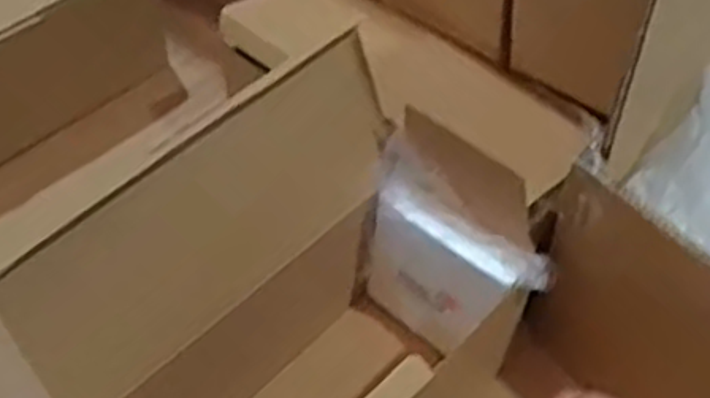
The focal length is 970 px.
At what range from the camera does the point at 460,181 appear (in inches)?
19.24

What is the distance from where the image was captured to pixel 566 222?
475 mm

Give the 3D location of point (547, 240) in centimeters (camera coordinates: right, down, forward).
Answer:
(9.6, 2.1, 48.7)

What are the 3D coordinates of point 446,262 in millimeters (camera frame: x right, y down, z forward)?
(46, 32, 495)

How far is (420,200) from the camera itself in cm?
49.8

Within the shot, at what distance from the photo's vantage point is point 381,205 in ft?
1.640

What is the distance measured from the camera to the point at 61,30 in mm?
607

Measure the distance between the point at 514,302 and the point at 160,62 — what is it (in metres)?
0.344

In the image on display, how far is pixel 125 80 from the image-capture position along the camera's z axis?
680mm

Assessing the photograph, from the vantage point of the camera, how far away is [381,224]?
49.8 centimetres

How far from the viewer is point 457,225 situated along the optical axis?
0.488 metres

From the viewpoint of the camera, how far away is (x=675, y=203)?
17.29 inches

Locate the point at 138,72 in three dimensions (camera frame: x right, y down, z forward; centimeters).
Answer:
(-15.3, -8.9, 68.6)
